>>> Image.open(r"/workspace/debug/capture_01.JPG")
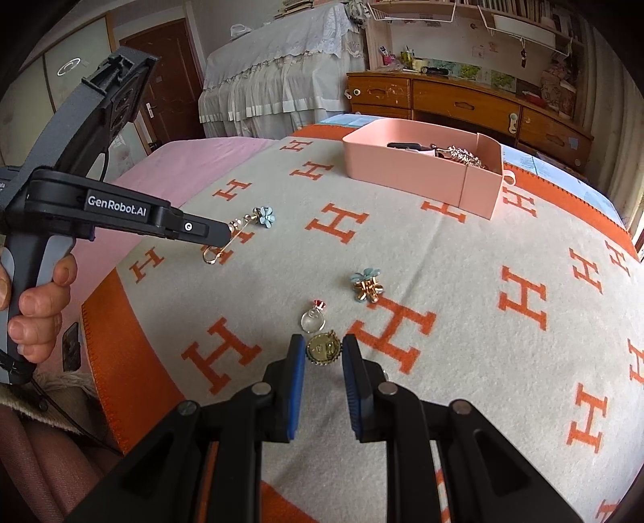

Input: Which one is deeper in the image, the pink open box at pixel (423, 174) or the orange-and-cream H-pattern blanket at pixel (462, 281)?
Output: the pink open box
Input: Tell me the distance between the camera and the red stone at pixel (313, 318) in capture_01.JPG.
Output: approx. 15.7 cm
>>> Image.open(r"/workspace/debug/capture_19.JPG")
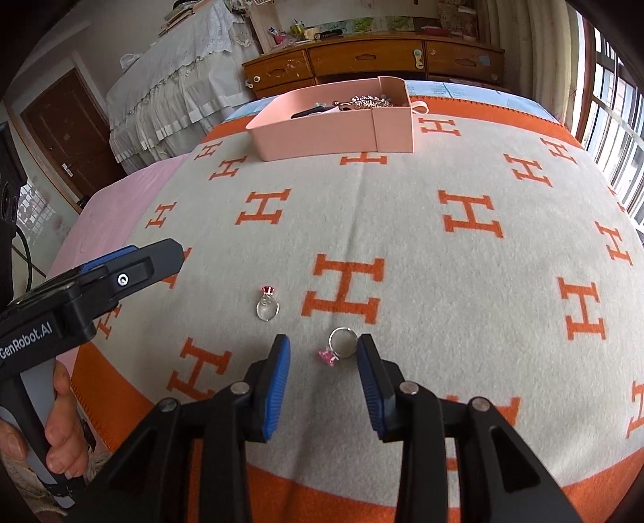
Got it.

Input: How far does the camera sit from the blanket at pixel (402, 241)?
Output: approx. 15.4 cm
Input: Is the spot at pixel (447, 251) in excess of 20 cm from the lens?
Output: no
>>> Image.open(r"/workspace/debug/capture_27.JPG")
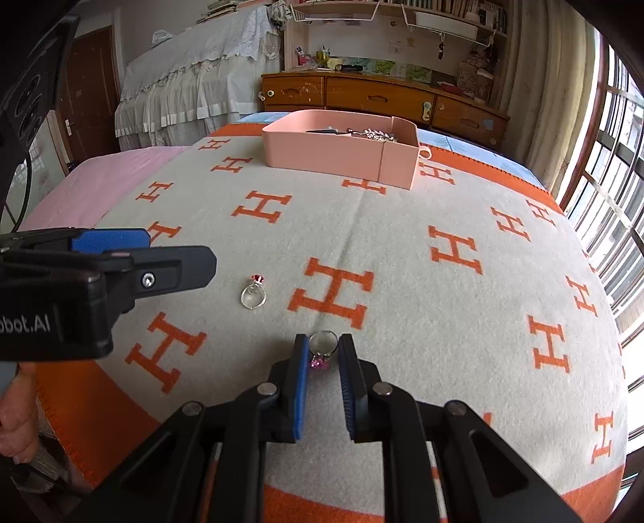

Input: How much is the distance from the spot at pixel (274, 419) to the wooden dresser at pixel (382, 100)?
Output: approx. 115.2 cm
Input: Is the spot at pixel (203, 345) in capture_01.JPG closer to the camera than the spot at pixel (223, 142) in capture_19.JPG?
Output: yes
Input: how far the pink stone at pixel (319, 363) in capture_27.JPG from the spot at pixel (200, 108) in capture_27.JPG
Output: approx. 147.5 cm
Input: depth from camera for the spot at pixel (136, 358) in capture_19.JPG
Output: approx. 16.0 cm
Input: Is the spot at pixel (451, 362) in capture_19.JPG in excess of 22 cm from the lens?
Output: no
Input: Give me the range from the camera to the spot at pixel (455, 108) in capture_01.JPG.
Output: approx. 73.6 cm
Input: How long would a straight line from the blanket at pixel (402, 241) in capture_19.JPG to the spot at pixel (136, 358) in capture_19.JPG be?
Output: approx. 23.4 cm
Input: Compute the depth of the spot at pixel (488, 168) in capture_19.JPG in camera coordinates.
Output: approx. 17.2 cm
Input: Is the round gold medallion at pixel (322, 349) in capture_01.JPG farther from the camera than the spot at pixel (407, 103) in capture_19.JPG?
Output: no
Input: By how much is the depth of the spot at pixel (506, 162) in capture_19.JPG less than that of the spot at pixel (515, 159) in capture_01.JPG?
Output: 11.2 cm
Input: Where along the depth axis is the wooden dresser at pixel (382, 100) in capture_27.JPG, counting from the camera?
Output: approx. 84.3 cm
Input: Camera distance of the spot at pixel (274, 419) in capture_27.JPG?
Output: approx. 6.9 cm
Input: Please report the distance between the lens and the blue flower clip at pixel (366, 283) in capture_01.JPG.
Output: approx. 15.5 cm
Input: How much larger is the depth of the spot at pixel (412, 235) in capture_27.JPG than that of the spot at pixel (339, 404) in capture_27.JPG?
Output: approx. 7.9 cm
